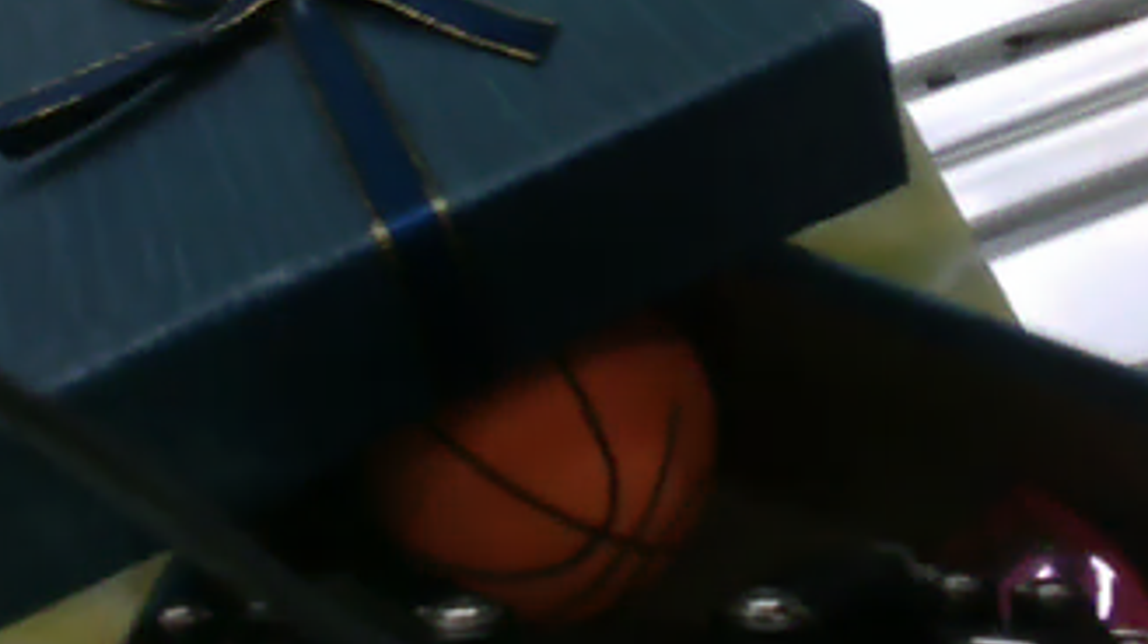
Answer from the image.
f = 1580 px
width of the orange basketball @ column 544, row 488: 5.1 centimeters.
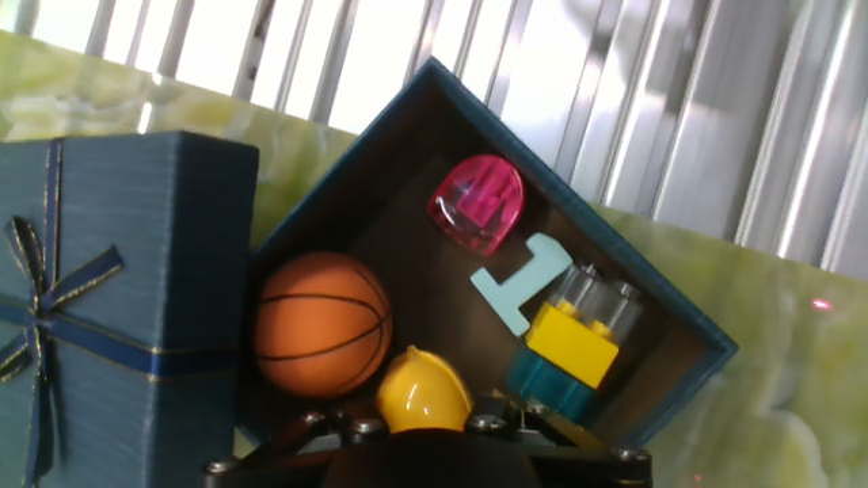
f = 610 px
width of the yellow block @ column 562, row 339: 1.9 centimeters.
